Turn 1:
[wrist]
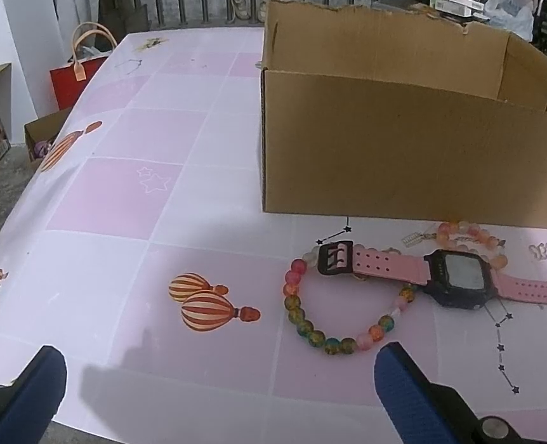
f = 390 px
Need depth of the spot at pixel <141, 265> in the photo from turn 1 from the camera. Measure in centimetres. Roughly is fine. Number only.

26

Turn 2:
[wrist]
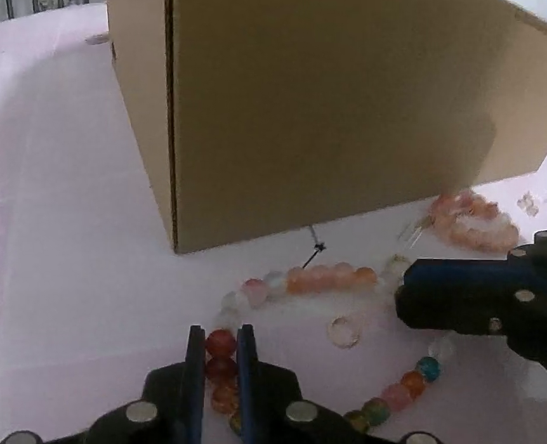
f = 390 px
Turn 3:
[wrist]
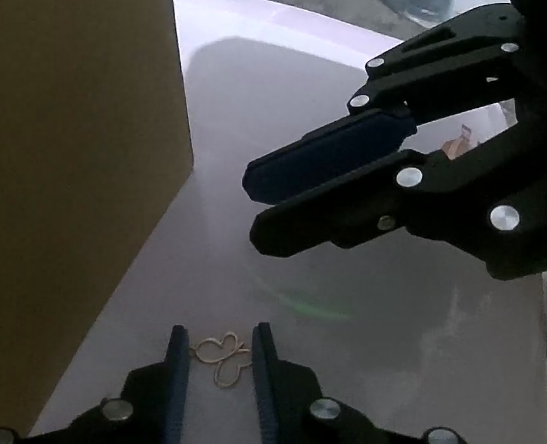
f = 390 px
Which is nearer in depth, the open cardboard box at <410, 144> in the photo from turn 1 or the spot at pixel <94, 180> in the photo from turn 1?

open cardboard box at <410, 144> in the photo from turn 1

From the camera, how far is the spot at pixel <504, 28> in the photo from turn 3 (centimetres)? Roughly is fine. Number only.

12

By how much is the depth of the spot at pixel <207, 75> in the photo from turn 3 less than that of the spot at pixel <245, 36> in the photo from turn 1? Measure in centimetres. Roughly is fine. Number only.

40

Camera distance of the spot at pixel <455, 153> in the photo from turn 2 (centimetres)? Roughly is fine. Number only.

19

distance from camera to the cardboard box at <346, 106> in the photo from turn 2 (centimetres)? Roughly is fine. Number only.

14

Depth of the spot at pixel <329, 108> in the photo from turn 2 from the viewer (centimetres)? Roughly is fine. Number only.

13

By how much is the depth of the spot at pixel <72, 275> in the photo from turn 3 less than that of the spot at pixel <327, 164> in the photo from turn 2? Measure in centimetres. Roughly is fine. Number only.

5

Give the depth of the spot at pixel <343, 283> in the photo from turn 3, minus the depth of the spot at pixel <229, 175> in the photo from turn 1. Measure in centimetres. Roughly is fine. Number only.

-18

